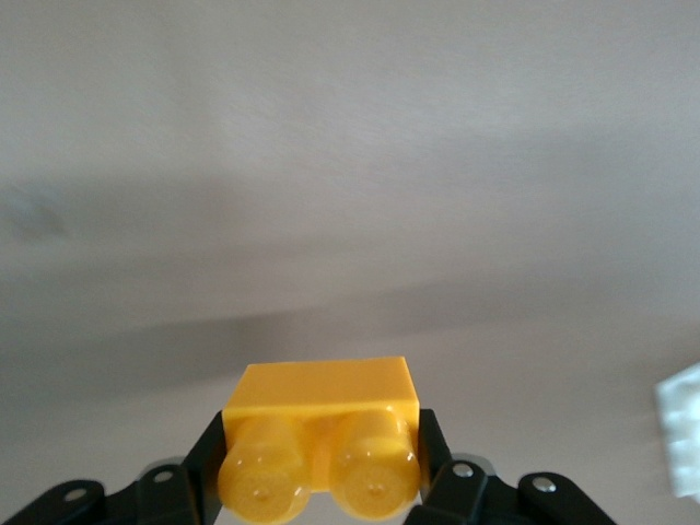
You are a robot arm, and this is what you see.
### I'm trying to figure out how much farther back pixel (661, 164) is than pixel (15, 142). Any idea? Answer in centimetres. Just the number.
8.4

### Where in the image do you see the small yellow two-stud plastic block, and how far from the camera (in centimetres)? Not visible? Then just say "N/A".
(323, 451), 13.2 cm

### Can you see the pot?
No

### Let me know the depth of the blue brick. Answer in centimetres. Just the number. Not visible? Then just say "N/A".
N/A

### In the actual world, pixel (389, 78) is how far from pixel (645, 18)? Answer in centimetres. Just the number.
17.3

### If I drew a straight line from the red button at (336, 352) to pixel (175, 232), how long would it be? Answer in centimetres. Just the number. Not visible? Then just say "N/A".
N/A

